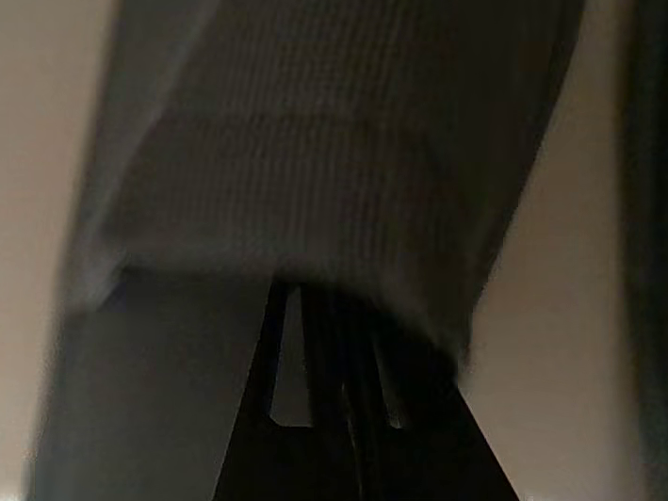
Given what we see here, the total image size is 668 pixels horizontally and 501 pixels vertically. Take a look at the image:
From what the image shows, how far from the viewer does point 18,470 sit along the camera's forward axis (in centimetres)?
13.3

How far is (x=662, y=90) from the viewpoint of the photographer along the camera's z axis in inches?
5.48

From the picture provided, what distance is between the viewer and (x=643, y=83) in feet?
0.46

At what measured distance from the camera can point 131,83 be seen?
137 millimetres

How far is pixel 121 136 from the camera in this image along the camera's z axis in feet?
0.45

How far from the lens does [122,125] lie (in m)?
0.14

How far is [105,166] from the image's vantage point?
0.451ft

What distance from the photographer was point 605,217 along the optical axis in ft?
0.46

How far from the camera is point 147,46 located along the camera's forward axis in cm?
13.7
